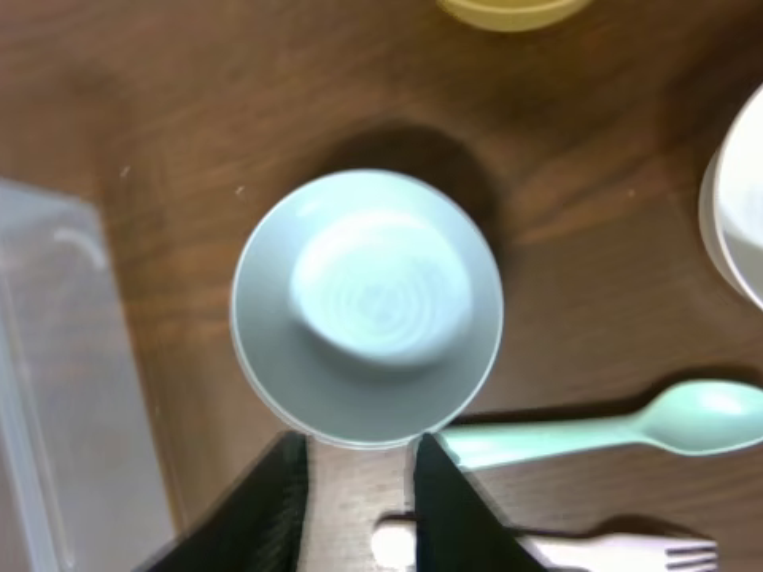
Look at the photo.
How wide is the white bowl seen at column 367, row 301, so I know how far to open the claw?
126 millimetres
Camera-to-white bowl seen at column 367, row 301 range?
268 millimetres
